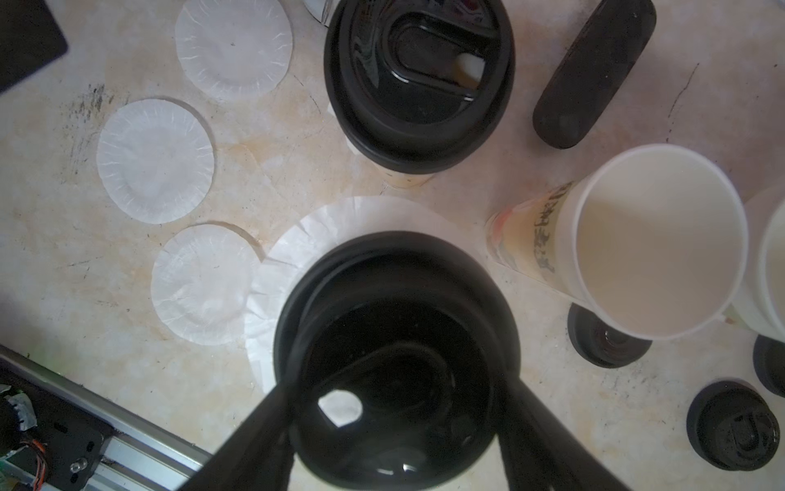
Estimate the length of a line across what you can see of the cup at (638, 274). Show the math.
True size ≈ 8.5 cm
Edge pixels: (590, 174), (669, 338)
Size in pixels = √((669 − 590)² + (338 − 174)²) = 182 px
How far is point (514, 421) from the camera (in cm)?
7.9
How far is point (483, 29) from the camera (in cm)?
11.3
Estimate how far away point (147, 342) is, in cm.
29.5
